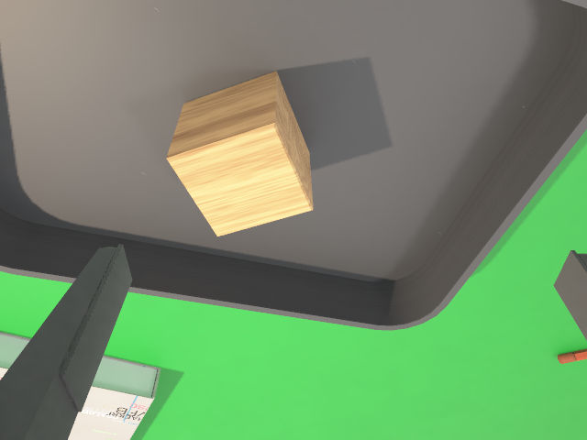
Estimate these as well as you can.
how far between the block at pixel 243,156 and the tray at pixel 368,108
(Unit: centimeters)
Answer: Somewhere around 7.0cm.
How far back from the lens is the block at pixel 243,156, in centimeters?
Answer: Roughly 18.0cm from the viewpoint.
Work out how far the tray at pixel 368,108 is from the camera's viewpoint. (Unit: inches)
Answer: Around 8.5in.
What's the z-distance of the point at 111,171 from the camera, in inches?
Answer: 9.4in or so.
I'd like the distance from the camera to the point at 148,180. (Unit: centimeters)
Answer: I'd say 24.2cm.
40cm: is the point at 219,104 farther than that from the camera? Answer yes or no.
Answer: No
